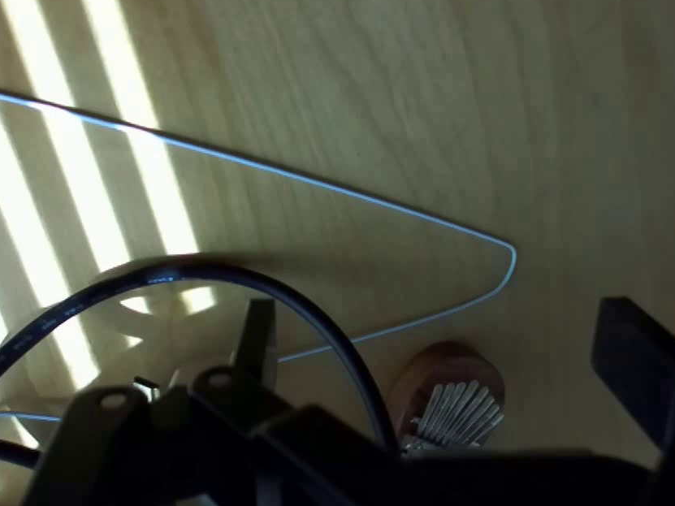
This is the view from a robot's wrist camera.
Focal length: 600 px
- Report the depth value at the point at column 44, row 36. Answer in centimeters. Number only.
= 21.5
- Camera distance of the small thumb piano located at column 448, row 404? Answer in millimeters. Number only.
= 272
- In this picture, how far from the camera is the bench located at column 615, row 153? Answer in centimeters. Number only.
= 29.3
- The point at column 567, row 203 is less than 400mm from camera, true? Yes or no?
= yes
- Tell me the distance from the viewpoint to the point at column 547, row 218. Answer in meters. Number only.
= 0.291
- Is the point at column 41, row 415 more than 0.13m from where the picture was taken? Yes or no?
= yes
